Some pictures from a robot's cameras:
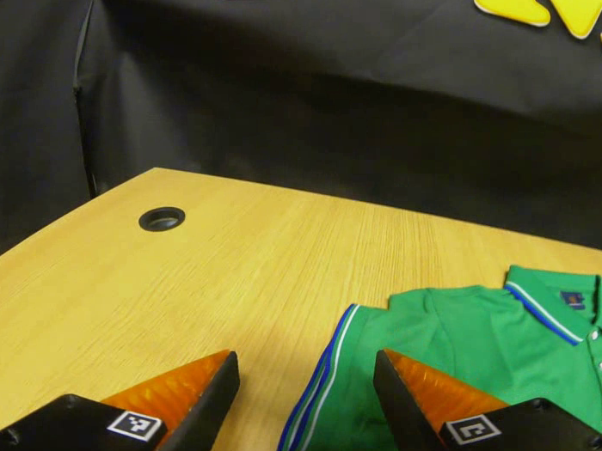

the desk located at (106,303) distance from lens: 181 millimeters
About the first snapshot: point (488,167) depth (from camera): 311 millimeters
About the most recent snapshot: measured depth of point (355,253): 268 millimeters
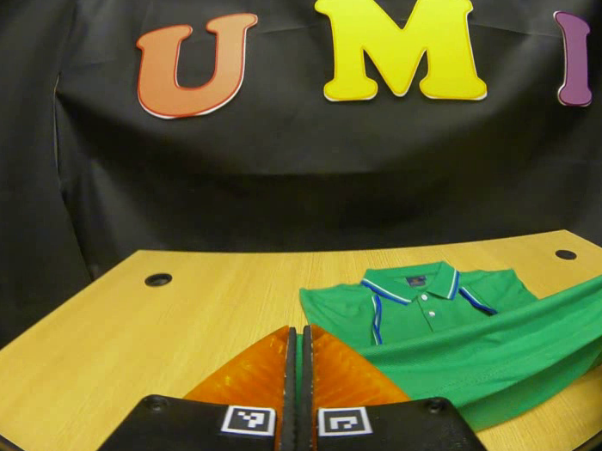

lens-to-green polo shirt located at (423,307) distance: 327 millimeters
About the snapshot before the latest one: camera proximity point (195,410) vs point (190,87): point (195,410)
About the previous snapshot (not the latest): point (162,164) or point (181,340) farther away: point (162,164)
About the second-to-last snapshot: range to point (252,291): 217 millimeters
